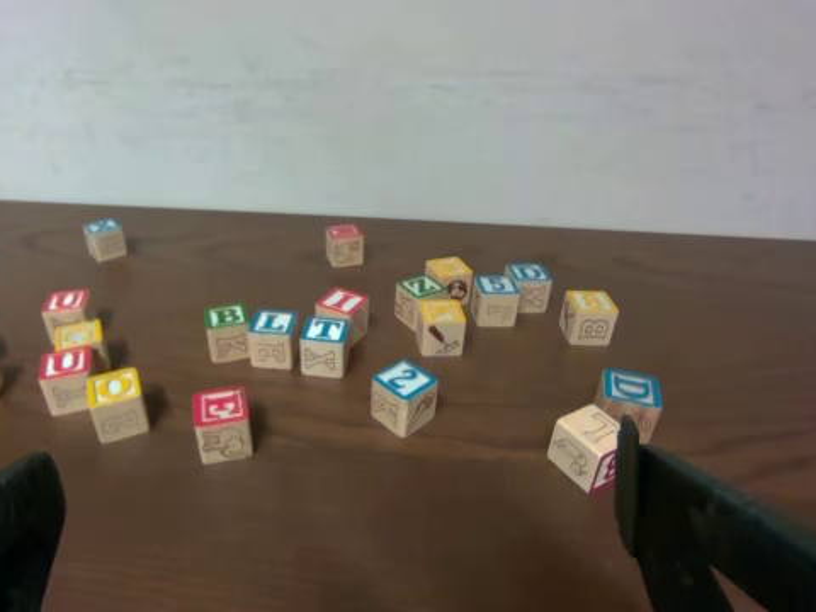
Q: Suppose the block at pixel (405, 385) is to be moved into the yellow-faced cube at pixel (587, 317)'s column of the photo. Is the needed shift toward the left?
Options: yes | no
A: no
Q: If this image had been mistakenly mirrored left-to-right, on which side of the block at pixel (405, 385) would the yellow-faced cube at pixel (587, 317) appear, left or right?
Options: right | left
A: left
